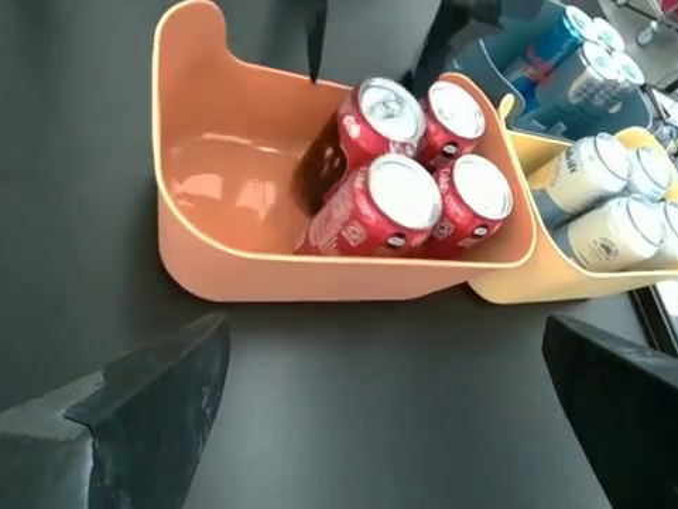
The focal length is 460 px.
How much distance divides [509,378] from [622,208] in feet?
0.636

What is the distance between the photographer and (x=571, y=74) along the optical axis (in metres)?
0.509

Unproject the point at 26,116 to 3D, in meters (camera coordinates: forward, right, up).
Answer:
(0.331, -0.226, 0.100)

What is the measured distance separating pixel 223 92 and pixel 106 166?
10.5cm

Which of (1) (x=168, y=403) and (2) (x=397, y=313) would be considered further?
(2) (x=397, y=313)

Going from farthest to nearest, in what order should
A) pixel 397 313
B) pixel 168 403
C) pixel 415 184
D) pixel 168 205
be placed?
pixel 397 313 > pixel 415 184 > pixel 168 205 > pixel 168 403

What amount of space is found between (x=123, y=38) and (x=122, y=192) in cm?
15.6

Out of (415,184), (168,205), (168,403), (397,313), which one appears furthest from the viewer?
(397,313)

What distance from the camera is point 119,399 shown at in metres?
0.065

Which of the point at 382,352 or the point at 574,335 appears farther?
the point at 382,352

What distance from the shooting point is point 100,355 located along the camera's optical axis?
28.7 cm

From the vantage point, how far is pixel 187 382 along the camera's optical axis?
8.3cm

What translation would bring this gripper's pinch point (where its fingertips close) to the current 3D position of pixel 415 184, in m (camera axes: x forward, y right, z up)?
(0.193, 0.039, 0.065)

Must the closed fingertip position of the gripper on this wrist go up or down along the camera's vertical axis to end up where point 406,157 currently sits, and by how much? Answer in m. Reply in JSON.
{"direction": "up", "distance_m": 0.084}

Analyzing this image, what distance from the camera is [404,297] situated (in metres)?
0.386

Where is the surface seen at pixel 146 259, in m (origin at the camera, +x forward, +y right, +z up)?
(0.326, -0.137, -0.004)

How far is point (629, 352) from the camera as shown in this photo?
0.265 ft

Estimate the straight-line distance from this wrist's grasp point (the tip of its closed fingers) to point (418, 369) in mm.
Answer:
299

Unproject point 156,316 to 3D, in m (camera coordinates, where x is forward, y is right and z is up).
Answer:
(0.312, -0.125, -0.042)

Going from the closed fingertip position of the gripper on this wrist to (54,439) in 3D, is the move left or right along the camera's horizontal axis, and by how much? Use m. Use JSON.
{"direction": "left", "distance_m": 0.045}

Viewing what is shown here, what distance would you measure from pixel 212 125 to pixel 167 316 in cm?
16.6

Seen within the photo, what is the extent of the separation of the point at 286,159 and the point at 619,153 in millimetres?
333

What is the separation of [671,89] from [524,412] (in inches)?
142.64

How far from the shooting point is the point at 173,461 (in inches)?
3.12

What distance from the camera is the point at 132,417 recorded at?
66 mm

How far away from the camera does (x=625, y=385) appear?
78mm

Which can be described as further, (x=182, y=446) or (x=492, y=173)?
(x=492, y=173)
